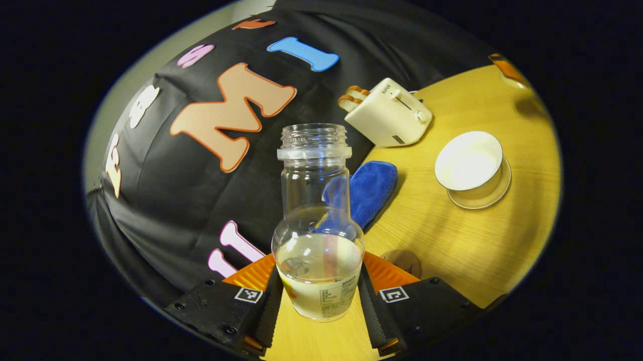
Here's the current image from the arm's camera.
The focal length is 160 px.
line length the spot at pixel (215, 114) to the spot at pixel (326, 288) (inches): 22.3
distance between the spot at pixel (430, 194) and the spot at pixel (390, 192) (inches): 3.0
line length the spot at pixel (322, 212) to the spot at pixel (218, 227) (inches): 21.5
